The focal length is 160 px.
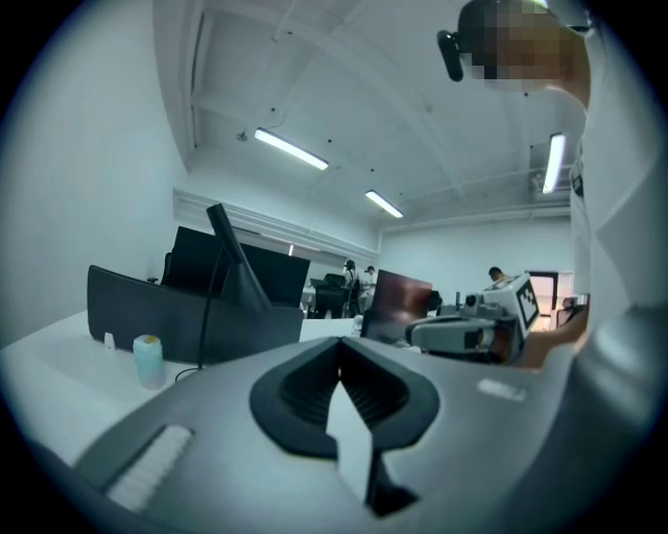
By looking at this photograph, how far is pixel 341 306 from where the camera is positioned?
241.0cm

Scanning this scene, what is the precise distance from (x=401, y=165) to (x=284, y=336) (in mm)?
3503

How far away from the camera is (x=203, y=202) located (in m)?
2.312

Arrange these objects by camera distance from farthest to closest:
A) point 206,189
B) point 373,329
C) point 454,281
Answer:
point 454,281 → point 206,189 → point 373,329

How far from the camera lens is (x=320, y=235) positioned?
12.503 ft

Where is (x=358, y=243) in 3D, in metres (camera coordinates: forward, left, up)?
(4.734, -0.696, 0.591)

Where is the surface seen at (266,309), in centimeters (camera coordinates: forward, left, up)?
(39.6, 18.7, -12.6)

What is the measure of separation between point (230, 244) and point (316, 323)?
2.958ft

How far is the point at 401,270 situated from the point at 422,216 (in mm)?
1700

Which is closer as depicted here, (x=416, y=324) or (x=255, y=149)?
(x=416, y=324)

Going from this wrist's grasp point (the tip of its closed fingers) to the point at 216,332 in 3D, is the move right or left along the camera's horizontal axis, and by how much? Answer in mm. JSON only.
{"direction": "left", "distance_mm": 407}

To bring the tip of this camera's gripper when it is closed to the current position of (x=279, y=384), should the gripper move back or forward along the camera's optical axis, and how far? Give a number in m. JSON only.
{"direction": "back", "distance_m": 0.056}

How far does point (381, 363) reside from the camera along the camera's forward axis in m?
0.072

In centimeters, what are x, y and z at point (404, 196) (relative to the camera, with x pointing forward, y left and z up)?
(372.4, -178.8, 172.8)

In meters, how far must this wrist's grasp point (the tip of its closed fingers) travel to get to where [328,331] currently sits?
0.947

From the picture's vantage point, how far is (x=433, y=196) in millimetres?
3404

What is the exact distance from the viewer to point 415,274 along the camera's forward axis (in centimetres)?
402.3

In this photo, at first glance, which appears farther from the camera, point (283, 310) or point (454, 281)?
point (454, 281)

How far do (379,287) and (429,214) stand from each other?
427.1 cm

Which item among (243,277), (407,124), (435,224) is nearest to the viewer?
(243,277)

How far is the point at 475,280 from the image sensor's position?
9.370ft

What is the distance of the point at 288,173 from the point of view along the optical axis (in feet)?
11.081

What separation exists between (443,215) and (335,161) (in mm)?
3040

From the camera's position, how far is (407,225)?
4.425 meters

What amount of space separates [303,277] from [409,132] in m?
2.866

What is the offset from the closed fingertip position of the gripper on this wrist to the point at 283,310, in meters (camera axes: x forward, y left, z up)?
(0.451, 0.205, -0.126)

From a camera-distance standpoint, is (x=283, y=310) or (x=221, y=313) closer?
(x=221, y=313)
